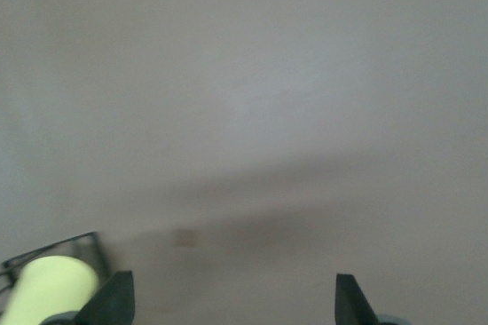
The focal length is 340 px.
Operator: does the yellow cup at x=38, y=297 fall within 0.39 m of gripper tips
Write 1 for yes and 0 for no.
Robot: 1
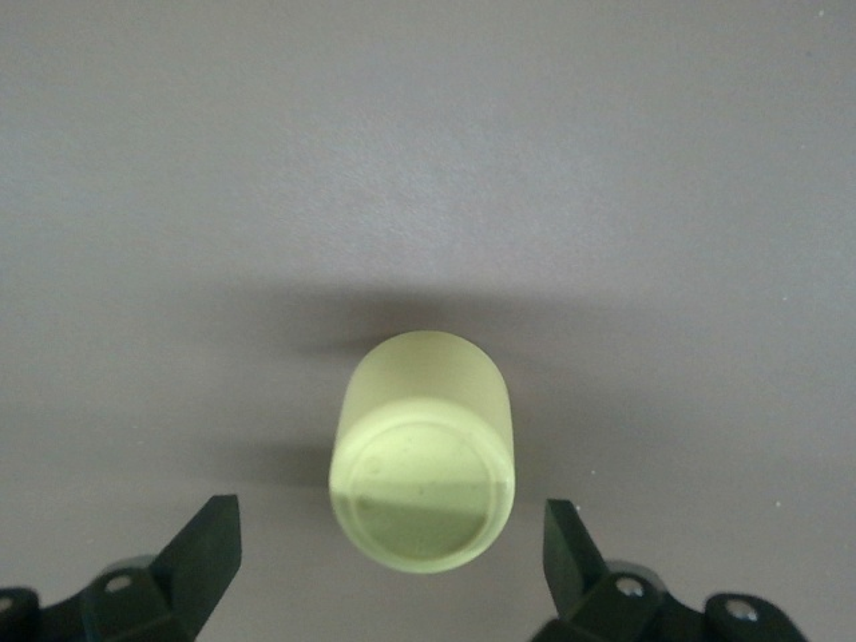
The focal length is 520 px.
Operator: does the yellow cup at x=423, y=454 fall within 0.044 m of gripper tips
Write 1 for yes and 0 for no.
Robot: 1
